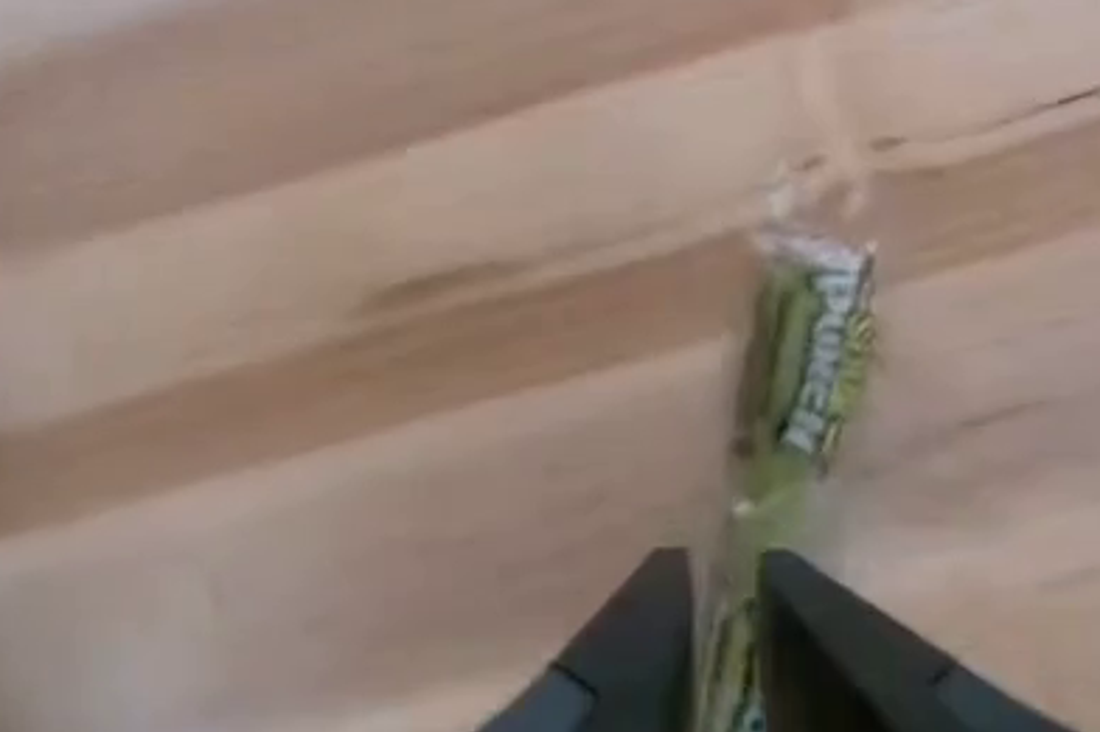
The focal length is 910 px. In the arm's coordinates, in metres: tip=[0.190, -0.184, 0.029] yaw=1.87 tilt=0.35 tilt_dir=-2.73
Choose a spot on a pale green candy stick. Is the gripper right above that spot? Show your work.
Pale green candy stick: at (801, 385)
Spot straight below the gripper: (722, 533)
Error right in the picture ≈ 0.012 m
Error up in the picture ≈ 0.026 m
Picture right, in the arm's axes = (cos(yaw), sin(yaw)) = (cos(1.87), sin(1.87)) = (-0.295, 0.956)
Picture up, in the arm's axes = (-sin(yaw), cos(yaw)) = (-0.956, -0.295)
Move = error right × picture right + error up × picture up = 0.012 × (-0.295, 0.956) + 0.026 × (-0.956, -0.295) = (-0.028, 0.004) m
Goal = tip + move = (0.190, -0.184) + (-0.028, 0.004) = (0.162, -0.180) m
Length of the move = √((-0.028)² + 0.004²) = 0.028 m
Lined up (within 0.02 m)? 0.028 ≥ 0.02, so no
